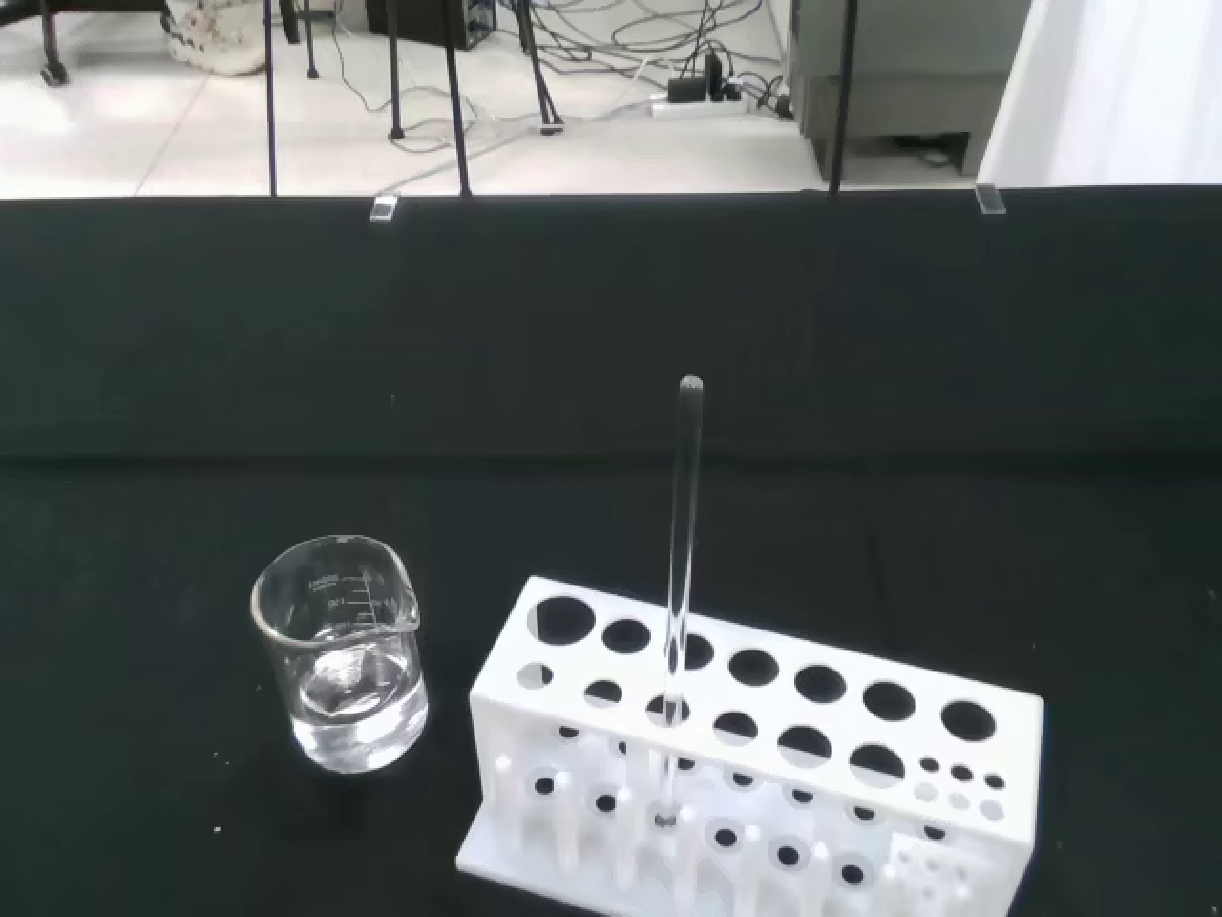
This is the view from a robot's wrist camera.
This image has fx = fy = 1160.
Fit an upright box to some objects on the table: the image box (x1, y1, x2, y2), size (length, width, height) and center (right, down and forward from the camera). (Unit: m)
- glass beaker: [250, 535, 428, 774]; [0.069, 0.066, 0.097]; [-0.124, 0.093, 0.551] m

